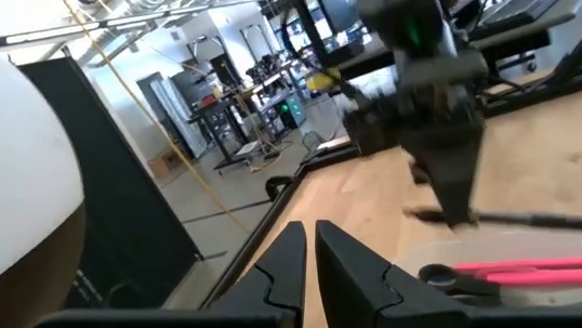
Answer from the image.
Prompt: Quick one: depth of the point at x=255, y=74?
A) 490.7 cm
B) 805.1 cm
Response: A) 490.7 cm

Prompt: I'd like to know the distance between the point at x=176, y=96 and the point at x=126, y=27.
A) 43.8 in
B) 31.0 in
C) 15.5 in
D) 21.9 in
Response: A) 43.8 in

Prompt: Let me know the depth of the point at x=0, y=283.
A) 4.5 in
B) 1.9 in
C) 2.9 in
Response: A) 4.5 in

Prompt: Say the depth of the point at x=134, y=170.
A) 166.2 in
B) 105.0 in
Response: B) 105.0 in

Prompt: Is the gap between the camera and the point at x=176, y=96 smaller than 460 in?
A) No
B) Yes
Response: B) Yes

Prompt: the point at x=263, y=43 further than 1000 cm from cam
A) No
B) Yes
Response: A) No

